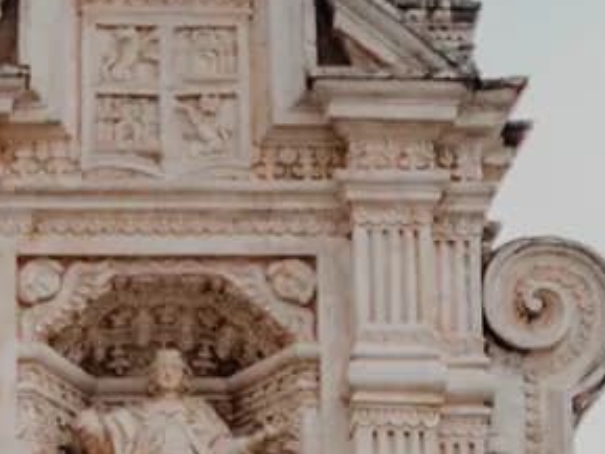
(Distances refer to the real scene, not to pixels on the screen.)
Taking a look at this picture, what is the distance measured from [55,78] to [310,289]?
1413 millimetres

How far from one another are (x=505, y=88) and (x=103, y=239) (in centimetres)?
181

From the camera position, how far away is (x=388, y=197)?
16.5 metres

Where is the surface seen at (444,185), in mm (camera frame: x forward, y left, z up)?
(16613, -597, 176)

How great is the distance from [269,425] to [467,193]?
1288mm

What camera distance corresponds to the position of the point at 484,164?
1679 cm

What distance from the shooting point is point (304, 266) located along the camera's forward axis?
1660 centimetres

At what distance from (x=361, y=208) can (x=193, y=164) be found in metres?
0.75

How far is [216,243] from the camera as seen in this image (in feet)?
54.4

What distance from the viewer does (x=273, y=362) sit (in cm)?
1660

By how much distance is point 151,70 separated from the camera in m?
16.9

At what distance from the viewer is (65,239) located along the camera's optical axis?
16.6 m

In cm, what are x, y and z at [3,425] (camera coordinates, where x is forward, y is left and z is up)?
(1618, 123, -82)

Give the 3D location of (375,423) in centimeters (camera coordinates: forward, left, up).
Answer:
(1620, -30, -81)

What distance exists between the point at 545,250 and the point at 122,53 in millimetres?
2000

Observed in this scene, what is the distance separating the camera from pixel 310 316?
16.5 metres

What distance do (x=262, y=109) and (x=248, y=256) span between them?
2.14 feet

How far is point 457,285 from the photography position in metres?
16.6
